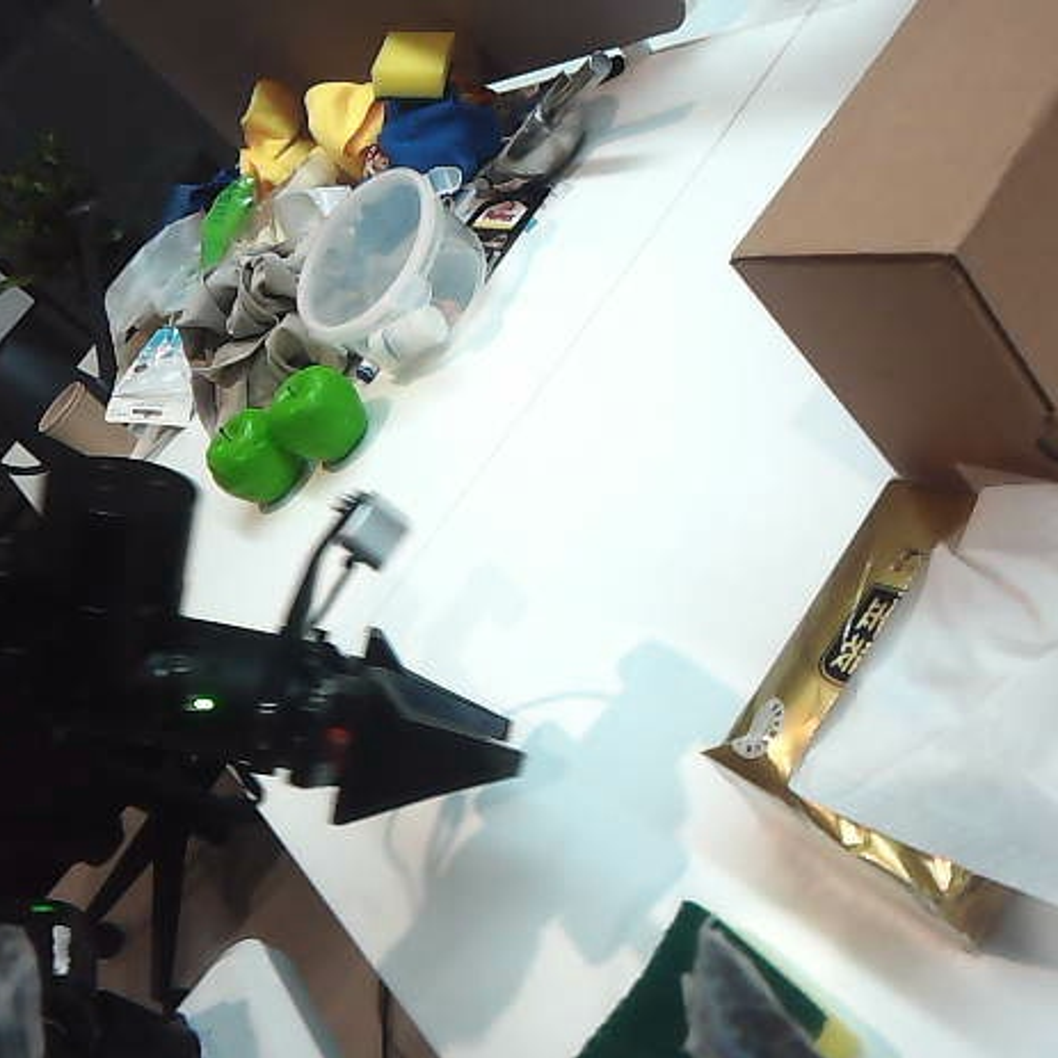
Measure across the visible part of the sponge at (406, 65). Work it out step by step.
Real span ≈ 8.2 cm
Endpoints: (373, 65), (449, 65)
Span in the image = 449 - 373 = 76 px
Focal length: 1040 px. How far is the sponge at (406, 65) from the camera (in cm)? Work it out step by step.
Depth = focal length * real span / span in the image = 1040 * 8.2 / 76 = 112.2 cm
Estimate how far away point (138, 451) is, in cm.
135.3
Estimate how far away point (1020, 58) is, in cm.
30.3
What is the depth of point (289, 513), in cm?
92.0
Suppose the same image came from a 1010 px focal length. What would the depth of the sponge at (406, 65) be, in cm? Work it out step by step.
Depth = focal length * real span / span in the image = 1010 * 8.2 / 76 = 109.0 cm
